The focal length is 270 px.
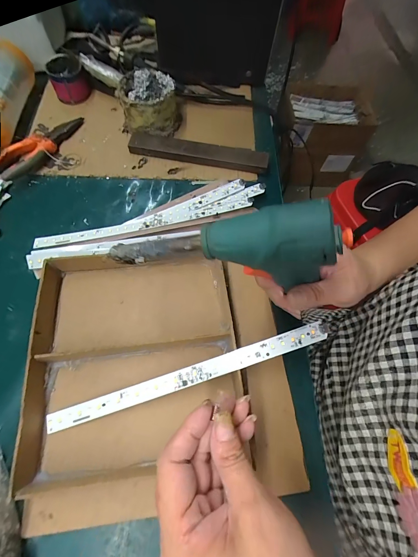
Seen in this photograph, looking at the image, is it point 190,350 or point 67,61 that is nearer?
point 190,350

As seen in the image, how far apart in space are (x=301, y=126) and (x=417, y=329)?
42.28 inches

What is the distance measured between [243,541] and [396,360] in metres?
0.16

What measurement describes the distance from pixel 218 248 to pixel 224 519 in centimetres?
15.7

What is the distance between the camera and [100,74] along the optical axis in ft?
1.40

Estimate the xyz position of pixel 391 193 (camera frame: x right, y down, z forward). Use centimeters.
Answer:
(47.4, -22.0, 70.0)

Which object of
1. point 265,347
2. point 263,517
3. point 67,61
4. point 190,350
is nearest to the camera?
point 263,517

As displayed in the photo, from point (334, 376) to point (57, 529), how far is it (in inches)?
11.47

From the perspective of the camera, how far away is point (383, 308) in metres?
0.24

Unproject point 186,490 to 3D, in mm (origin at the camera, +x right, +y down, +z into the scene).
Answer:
(-12, 118, 150)

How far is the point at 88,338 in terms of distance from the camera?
0.30m

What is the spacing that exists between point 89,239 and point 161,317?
0.461 ft

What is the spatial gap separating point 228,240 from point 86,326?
215 millimetres

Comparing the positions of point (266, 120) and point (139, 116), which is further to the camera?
point (266, 120)

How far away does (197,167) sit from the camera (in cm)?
40.5

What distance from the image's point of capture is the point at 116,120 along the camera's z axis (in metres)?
0.44

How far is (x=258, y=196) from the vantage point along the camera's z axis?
375mm

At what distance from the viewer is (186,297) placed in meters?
0.32

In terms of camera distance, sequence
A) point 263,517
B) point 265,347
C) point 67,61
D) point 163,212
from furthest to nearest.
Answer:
point 67,61, point 163,212, point 265,347, point 263,517

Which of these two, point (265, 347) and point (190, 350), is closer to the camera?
point (265, 347)

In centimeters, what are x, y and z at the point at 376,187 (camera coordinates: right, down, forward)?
(43.9, -24.0, 70.7)

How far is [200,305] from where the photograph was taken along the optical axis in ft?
1.04

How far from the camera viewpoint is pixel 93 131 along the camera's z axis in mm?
430
